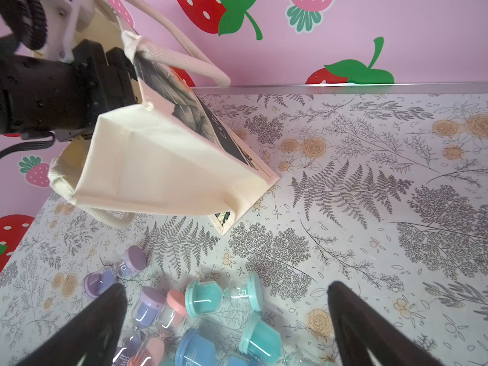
The left-right offset of the bag handle at (197, 64) with respect to the end effector is three centimetres to the left.
According to the wrist camera, the bag handle at (197, 64) sits relative to the claw's center line at nine centimetres up.
Along the tool axis, the bag handle at (197, 64) sits beyond the tool tip by fifteen centimetres.
